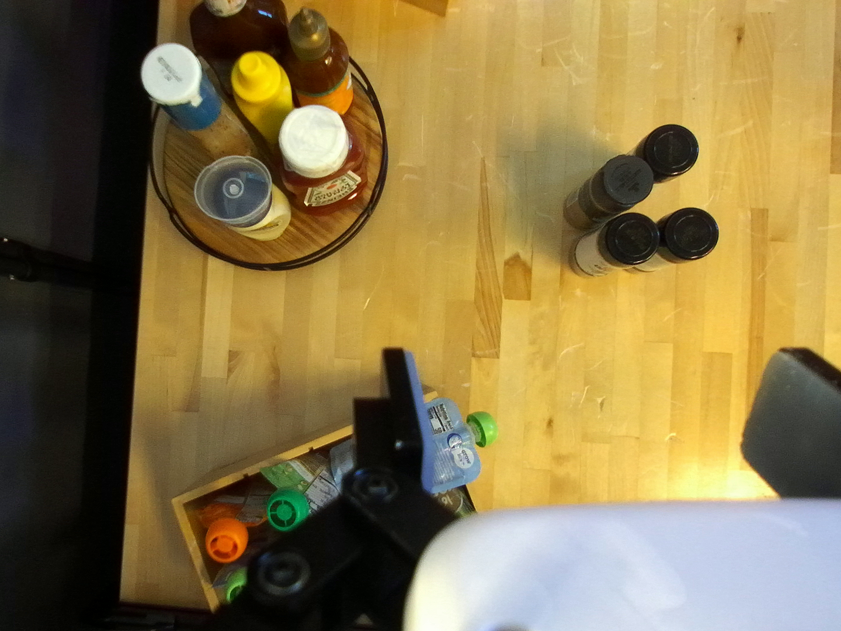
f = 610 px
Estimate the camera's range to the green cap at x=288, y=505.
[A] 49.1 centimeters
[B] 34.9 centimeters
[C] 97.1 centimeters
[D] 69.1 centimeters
[A]

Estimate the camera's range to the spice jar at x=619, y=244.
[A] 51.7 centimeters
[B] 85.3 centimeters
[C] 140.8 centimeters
[A]

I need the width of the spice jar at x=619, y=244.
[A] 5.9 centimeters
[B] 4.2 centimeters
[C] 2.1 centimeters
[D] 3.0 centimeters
[B]

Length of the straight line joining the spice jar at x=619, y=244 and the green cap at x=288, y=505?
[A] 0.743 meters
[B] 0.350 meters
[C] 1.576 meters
[B]

